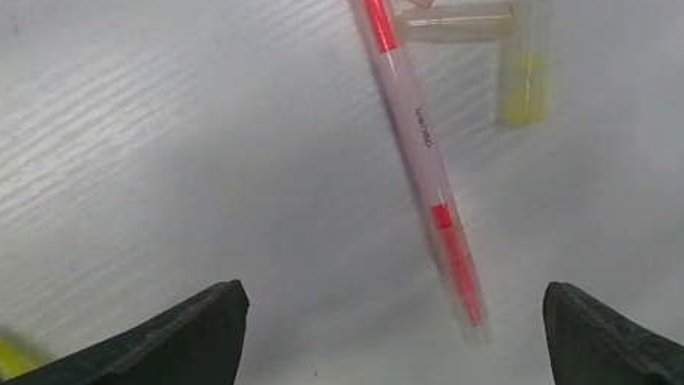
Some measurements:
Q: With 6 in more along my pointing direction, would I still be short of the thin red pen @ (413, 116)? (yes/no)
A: No
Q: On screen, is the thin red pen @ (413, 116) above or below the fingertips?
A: Above
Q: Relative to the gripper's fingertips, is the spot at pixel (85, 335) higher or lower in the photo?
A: Lower
